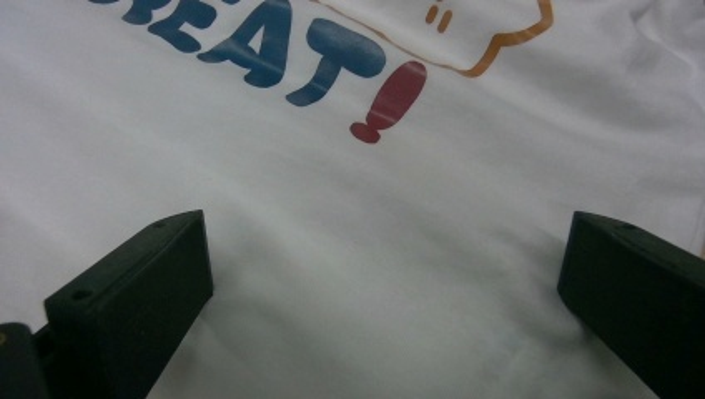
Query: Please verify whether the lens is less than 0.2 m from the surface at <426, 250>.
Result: Yes
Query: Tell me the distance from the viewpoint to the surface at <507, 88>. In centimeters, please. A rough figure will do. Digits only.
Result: 14
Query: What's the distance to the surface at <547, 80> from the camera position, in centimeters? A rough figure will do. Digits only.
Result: 14
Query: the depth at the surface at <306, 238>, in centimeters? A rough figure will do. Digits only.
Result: 11
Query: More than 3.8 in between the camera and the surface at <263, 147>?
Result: Yes
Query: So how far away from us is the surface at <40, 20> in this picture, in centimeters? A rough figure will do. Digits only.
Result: 17
